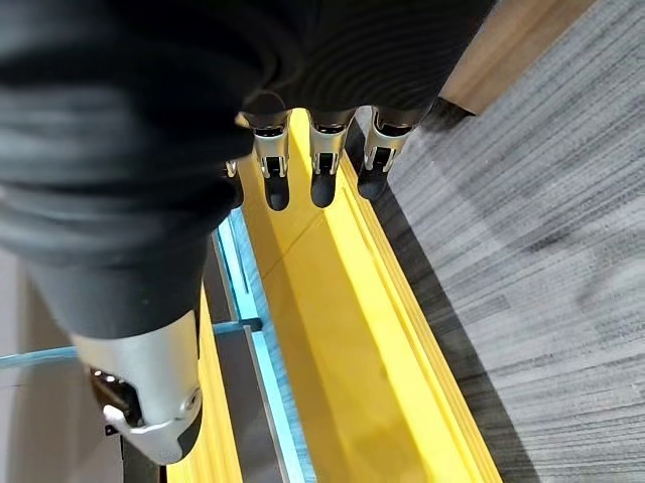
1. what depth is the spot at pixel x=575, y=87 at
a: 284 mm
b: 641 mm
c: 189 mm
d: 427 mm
d
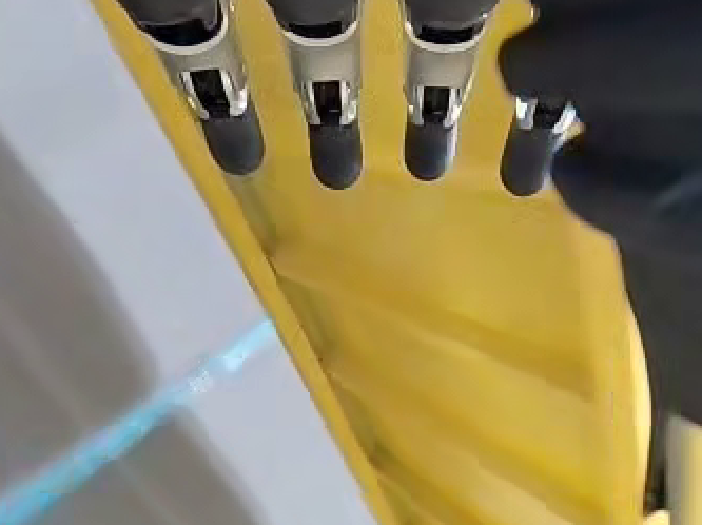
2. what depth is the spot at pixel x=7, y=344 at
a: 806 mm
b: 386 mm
a
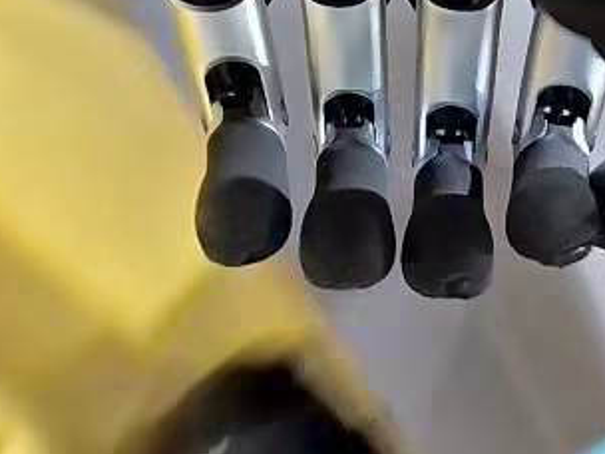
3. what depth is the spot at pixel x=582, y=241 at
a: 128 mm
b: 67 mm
a
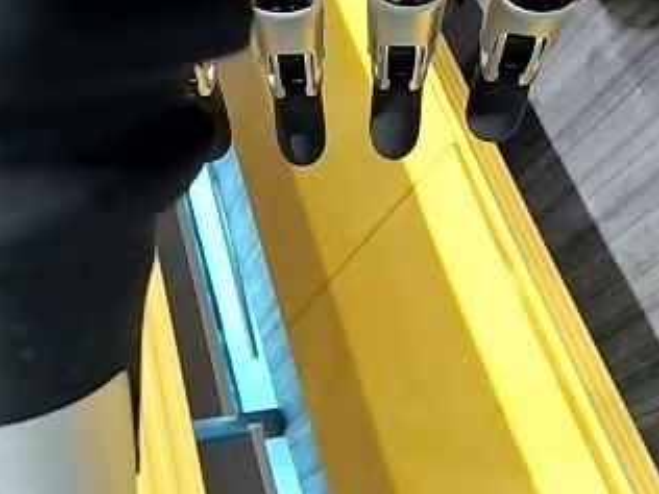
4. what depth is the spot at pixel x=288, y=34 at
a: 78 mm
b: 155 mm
b
